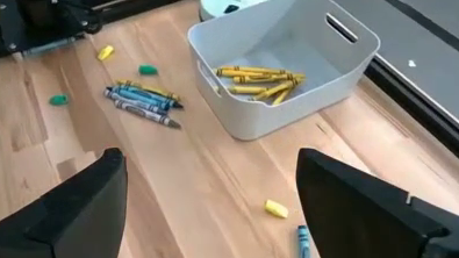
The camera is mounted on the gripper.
**Can you see if the yellow stub near (272, 206) is left of the fingertips? (Y/N)**
N.

**how much do we shift the wrist sideways to center the fingers on the yellow crayon near (127, 83)
Report lengths in mm.**
85 millimetres to the left.

**how far till the fingertips are even with the yellow stub near (272, 206)
Report lengths in mm.**
223 millimetres.

**Distance from the jaw tips to the yellow crayon near (127, 83) along the approach axis, in mm?**
382 millimetres.

